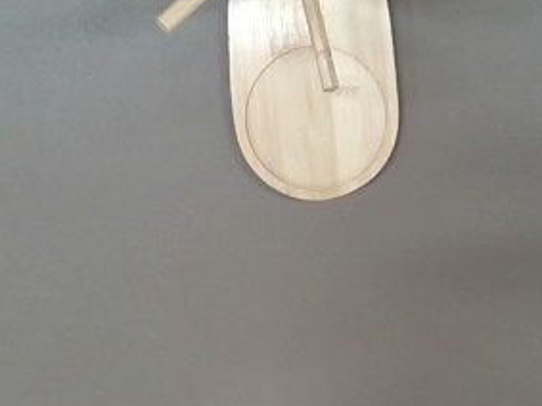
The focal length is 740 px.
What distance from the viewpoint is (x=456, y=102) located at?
620 millimetres

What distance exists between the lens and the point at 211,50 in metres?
0.627

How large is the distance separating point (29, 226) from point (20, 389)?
15.5 centimetres

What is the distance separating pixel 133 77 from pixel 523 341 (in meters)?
0.413

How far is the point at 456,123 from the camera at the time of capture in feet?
2.042

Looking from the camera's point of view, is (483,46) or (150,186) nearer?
(483,46)

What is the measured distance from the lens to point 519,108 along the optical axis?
616 millimetres

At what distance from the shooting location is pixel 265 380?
0.674 m

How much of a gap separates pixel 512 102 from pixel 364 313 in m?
0.222

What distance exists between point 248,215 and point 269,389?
0.163 meters

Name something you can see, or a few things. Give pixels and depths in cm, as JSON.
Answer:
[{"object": "rack", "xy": [311, 83], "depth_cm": 61.6}]

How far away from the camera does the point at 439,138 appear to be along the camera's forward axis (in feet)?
2.053

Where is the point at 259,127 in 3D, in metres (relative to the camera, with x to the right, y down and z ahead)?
(-0.009, -0.063, 0.625)

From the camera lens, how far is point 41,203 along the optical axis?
2.166 feet

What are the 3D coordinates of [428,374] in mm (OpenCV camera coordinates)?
(143, 156, 663)

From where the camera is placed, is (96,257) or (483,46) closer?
(483,46)

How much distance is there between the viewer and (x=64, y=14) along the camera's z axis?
0.631m

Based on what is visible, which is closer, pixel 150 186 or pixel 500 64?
pixel 500 64
